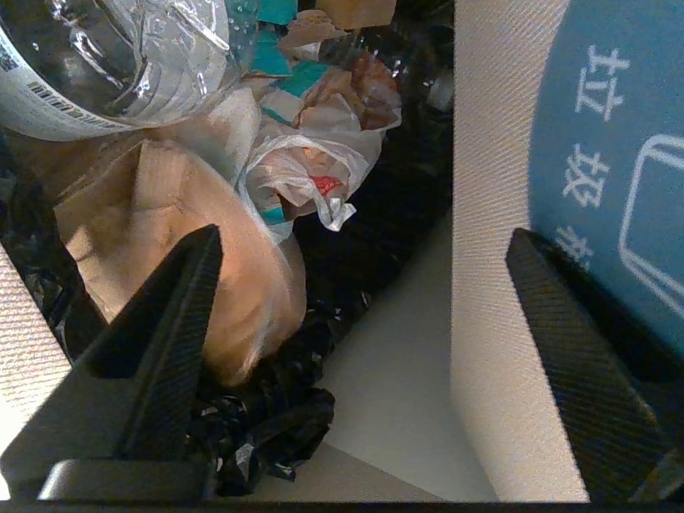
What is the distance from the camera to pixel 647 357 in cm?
8.6

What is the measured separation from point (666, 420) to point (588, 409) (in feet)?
0.06

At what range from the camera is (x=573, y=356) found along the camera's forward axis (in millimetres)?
95

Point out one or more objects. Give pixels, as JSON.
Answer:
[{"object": "white bag", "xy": [312, 163]}, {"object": "clear plastic bottle", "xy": [85, 65]}]

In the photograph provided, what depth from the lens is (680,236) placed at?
0.08 meters

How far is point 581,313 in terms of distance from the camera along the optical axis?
0.304 feet

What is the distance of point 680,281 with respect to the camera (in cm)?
7.9

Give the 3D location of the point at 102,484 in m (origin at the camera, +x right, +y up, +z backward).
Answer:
(-0.032, -0.031, -0.060)

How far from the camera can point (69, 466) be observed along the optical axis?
62 millimetres

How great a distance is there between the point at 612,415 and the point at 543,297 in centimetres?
3.2

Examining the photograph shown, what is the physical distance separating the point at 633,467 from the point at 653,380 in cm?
1.6

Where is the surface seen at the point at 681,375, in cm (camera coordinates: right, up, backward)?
(5.8, -2.0, -7.9)

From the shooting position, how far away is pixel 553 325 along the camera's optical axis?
0.10 m

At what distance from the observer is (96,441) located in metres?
0.07
